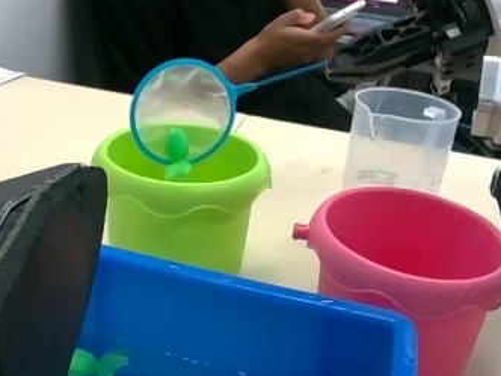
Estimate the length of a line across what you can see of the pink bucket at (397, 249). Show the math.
Actual size ≈ 10.2 cm
Edge pixels: (347, 192), (476, 337)
Apparent size = √((476 - 347)² + (337 - 192)²) = 194 px
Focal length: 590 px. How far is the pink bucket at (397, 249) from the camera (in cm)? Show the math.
Distance from the camera = focal length · actual size / apparent size = 590 · 10.2 / 194 = 31.0 cm
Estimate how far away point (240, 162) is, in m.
0.377
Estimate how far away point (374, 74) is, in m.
0.401
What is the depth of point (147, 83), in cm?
34.7
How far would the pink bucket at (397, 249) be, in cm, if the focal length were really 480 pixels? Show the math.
Distance from the camera = focal length · actual size / apparent size = 480 · 10.2 / 194 = 25.2 cm
